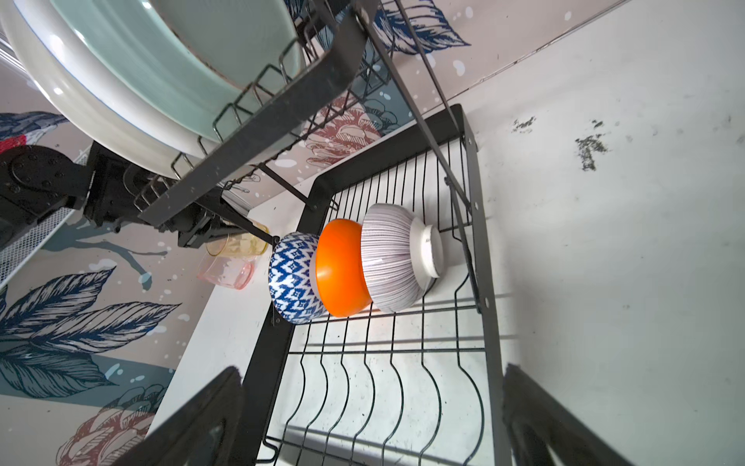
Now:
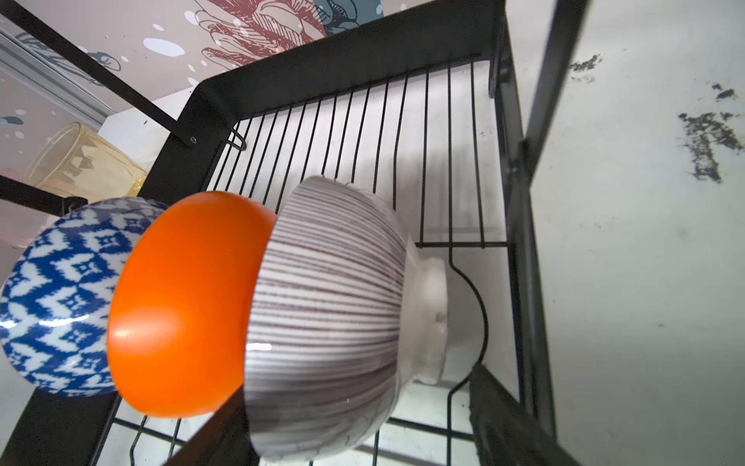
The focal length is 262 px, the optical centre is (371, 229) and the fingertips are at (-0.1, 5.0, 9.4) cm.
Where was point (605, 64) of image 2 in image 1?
[537, 121]
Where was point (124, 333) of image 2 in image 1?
[321, 274]
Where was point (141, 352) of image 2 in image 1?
[328, 278]
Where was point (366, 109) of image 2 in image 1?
[401, 174]
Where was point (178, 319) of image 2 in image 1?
[337, 267]
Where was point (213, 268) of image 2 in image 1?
[346, 246]
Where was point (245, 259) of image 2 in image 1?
[356, 242]
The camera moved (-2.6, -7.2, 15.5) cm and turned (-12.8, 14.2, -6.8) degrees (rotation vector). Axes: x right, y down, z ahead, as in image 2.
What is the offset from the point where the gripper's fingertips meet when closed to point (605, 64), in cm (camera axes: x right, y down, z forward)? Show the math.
In image 1: (537, 121)
Lens distortion: small
Without the rotation = (537, 121) rotated by (12.8, -14.2, 6.8) degrees = (484, 81)
Disparity in x = 484 − 605 = -121 px
Pixels from centre = 484 − 371 = 113 px
Depth = (focal length × move right − pixels from centre × move ahead) ÷ disparity = (262 × (-2.6) − 113 × 15.5) ÷ (-121) = (-681.2 − 1751.5) ÷ (-121) = -2432.7 ÷ (-121) = 20.1 cm
Right of the camera ≈ 18.0 cm
Down from the camera ≈ -11.9 cm
From the fingertips = (right, down, depth) − fingertips = (18.0, -11.9, 20.1) − (-0.1, 5.0, 9.4) = (18.1, -16.9, 10.7) cm
Would closing now pinch that exact spot? no
